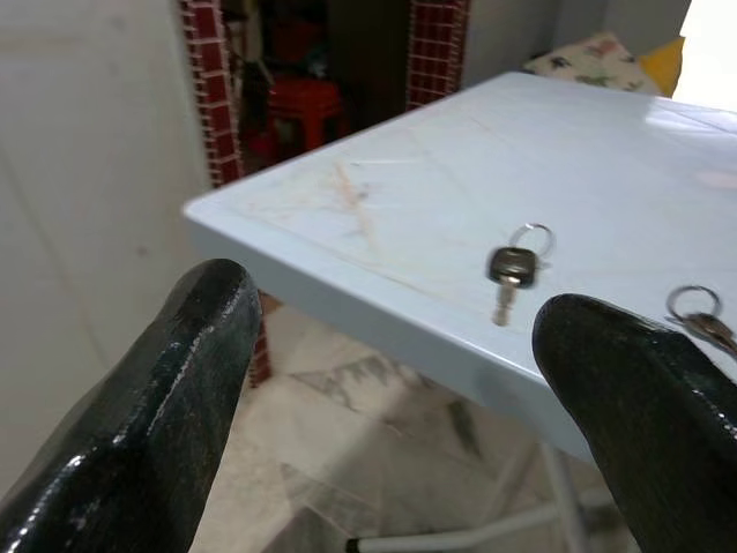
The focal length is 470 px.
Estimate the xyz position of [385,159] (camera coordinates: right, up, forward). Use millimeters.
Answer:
(19, 127, 513)

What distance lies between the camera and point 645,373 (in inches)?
2.77

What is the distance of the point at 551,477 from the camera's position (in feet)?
1.78

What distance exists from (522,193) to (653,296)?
170mm

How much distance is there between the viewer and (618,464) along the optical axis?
3.07 inches

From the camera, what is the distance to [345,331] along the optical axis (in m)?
0.33

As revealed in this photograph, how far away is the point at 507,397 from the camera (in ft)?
0.88

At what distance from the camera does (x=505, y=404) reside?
0.892 feet

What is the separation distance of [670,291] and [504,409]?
148 mm

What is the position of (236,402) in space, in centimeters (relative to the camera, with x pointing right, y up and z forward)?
(-2.5, -2.4, 9.1)

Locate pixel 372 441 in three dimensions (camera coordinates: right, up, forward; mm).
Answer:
(9, -358, 1025)

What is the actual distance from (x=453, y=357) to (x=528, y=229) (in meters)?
0.16

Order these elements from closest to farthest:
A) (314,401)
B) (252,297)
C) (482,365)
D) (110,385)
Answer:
(110,385)
(252,297)
(482,365)
(314,401)

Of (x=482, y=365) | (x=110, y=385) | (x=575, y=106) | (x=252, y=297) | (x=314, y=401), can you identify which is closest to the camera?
(x=110, y=385)

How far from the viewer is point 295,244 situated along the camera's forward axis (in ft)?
1.19

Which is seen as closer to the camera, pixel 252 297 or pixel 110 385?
pixel 110 385

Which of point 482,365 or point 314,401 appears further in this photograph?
point 314,401

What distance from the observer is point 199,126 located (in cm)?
81.6

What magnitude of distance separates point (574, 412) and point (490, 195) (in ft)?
1.22

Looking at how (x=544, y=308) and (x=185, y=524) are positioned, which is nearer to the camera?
(x=185, y=524)

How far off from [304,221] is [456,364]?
0.18 metres

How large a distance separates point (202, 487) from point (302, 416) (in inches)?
41.53

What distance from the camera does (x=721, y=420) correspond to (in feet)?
0.20
